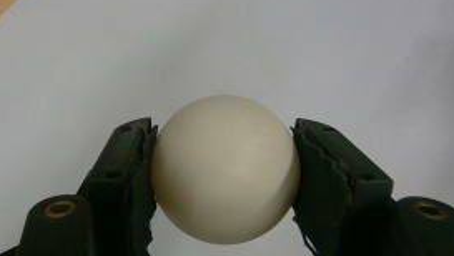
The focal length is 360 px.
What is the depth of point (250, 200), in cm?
8.5
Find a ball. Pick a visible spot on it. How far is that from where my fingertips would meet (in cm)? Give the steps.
Where the fingertips would meet: pixel (220, 160), depth ≈ 11.4 cm
Ball: pixel (225, 165), depth ≈ 8.5 cm
Forward = object depth - fingertip depth = 8.5 - 11.4 = -2.9 cm
Right of the fingertips ≈ -0.1 cm
Down from the fingertips ≈ -0.1 cm
Distance = sqrt(forward^2 + right^2 + down^2) = sqrt((-2.9)^2 + (-0.1)^2 + (-0.1)^2) = 2.9 cm
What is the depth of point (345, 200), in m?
0.074
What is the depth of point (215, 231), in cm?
8.9
